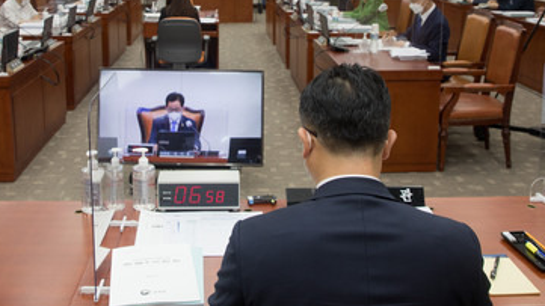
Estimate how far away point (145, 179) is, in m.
2.168
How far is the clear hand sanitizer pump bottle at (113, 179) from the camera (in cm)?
215.6
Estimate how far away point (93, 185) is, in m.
2.150
